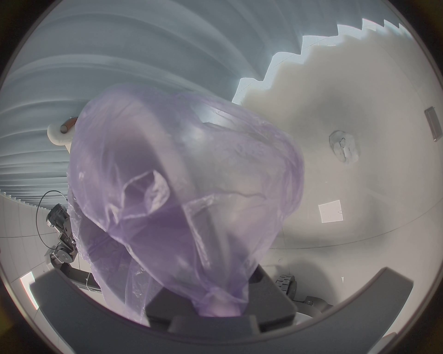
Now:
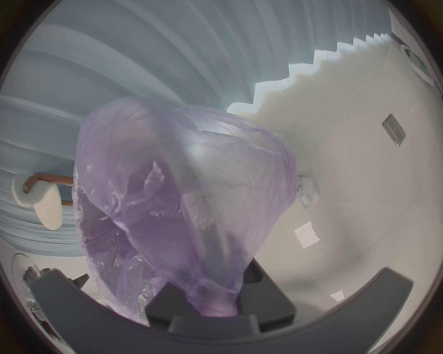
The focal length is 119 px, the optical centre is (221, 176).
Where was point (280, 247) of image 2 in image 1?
[311, 202]
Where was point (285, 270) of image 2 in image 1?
[310, 227]
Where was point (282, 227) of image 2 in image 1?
[317, 181]
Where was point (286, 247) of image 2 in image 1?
[317, 203]
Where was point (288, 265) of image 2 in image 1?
[314, 223]
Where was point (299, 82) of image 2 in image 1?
[346, 41]
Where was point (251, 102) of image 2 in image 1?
[296, 53]
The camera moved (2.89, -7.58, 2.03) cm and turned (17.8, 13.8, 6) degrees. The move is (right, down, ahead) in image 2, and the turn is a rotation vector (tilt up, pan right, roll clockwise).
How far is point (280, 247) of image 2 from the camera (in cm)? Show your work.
In image 1: (311, 202)
Lens distortion: too large to triangulate
Depth: about 35.6 cm
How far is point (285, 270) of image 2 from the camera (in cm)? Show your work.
In image 1: (310, 227)
Lens distortion: too large to triangulate
Depth: about 32.9 cm
